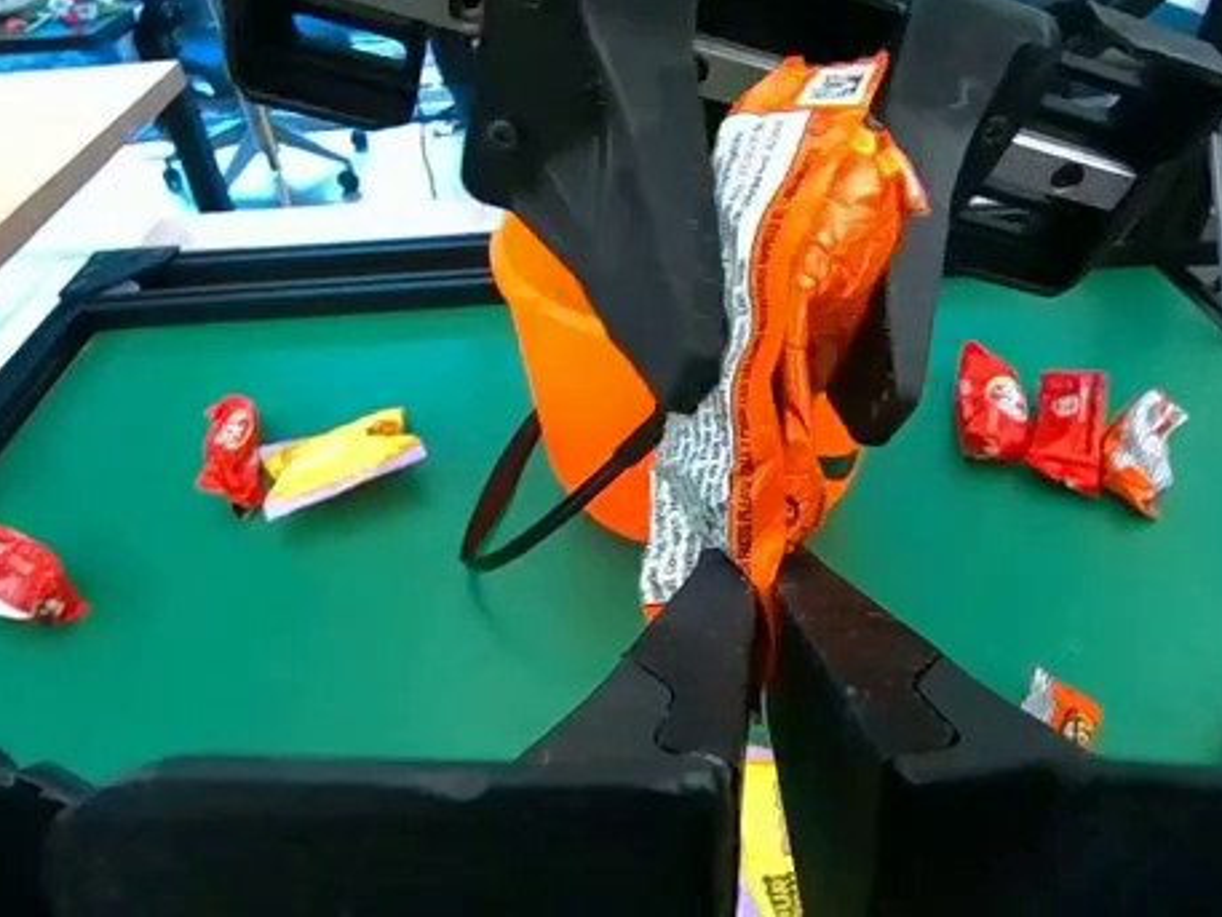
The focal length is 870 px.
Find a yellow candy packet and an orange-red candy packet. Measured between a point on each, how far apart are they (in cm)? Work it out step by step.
Yellow candy packet: pixel (322, 463), depth ~ 42.2 cm
Orange-red candy packet: pixel (993, 421), depth ~ 43.6 cm
Gap across the image ~ 33.4 cm
Depth gap = 43.6 - 42.2 = 1.4 cm
Distance = sqrt(gap across the image**2 + depth gap**2) = sqrt(33.4**2 + 1.4**2) = 33.4 cm
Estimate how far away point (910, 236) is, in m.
0.121
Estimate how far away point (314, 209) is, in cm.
67.4
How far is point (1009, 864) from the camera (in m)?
0.041
